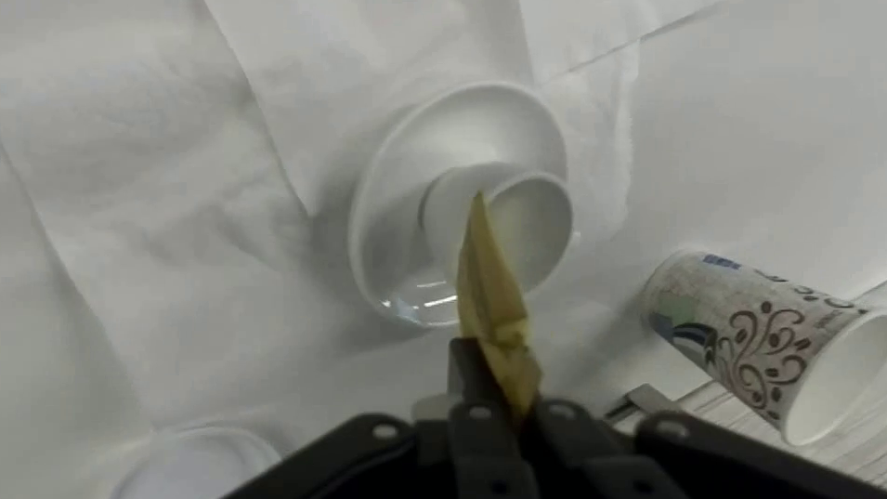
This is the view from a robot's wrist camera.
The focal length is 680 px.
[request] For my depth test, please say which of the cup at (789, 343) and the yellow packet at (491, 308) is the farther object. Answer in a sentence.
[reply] Seen from the camera, of the cup at (789, 343) and the yellow packet at (491, 308) the further one is the cup.
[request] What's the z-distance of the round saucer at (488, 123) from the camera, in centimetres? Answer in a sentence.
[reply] From where the picture was taken, the round saucer at (488, 123) is about 30.2 centimetres away.
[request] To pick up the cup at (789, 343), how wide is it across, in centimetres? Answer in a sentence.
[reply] To grasp the cup at (789, 343), the gripper must open about 7.4 centimetres.
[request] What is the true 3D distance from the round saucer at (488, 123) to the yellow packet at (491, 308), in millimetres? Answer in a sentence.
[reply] The distance of the round saucer at (488, 123) from the yellow packet at (491, 308) is about 165 millimetres.
